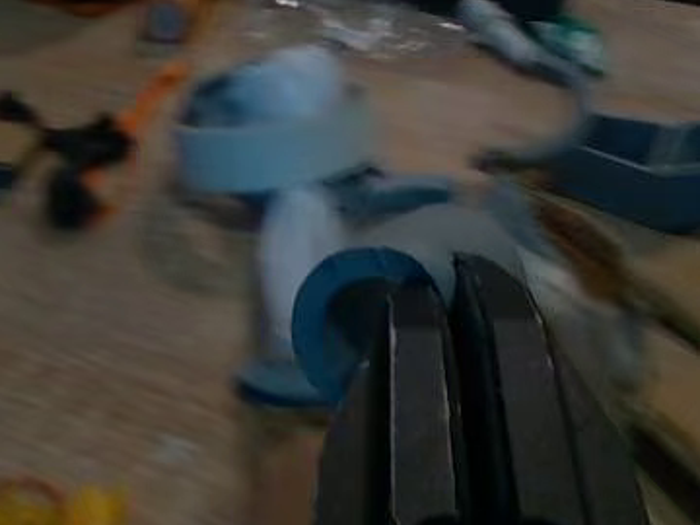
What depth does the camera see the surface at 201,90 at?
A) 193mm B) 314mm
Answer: B
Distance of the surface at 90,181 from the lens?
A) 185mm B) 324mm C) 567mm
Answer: B
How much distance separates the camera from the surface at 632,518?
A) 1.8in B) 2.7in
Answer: B
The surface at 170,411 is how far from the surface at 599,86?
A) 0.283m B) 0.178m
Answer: A
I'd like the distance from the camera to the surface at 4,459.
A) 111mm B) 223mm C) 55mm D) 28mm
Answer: B
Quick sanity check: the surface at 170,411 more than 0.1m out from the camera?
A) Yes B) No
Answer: A
